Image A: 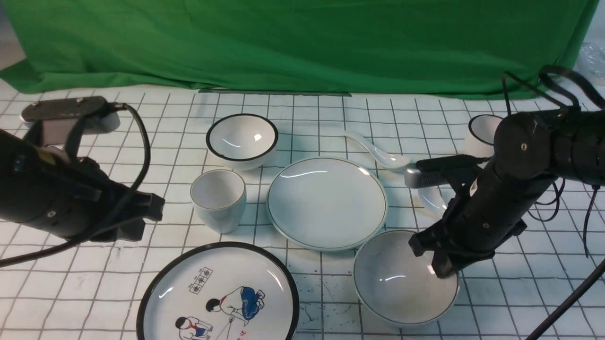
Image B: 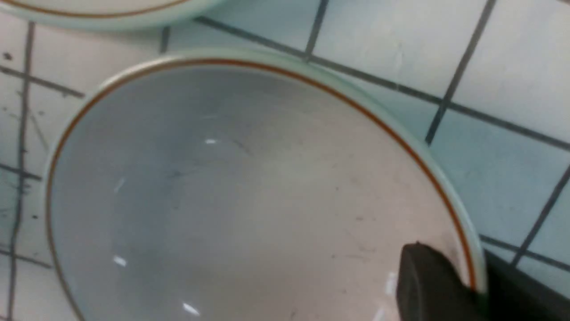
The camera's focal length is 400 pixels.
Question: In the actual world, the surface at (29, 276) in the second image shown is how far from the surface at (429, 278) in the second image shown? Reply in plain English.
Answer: Roughly 17.2 centimeters in a straight line.

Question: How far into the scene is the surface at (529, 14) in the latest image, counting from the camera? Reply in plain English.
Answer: Maybe 12.2 centimeters.

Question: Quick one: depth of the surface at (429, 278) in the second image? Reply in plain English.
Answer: About 9.0 centimeters from the camera.

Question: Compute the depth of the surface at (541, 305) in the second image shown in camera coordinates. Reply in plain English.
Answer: Close to 8.1 centimeters.

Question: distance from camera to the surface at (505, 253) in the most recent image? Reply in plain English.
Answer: 15.0 centimeters, roughly.

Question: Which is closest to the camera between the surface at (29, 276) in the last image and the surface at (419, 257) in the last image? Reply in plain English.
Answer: I'd say the surface at (419, 257) in the last image.

